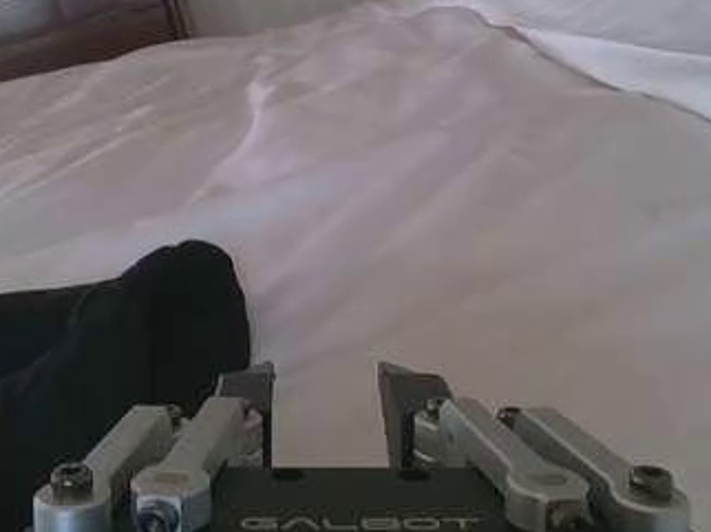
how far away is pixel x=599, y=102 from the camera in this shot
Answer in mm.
452 mm.
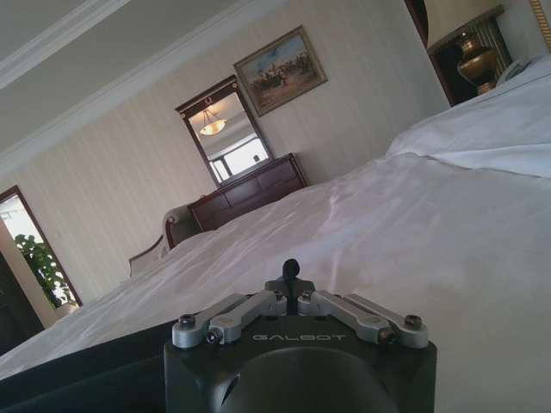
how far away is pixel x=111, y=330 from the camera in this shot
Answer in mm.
530 mm.
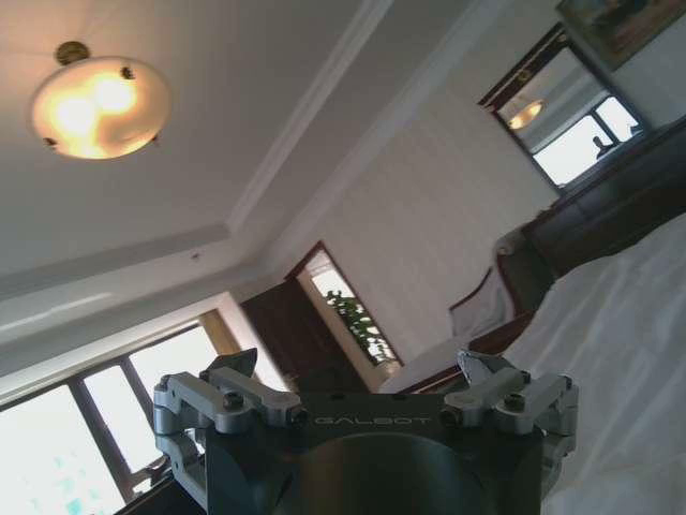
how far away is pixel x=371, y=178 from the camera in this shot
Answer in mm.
4212 mm.
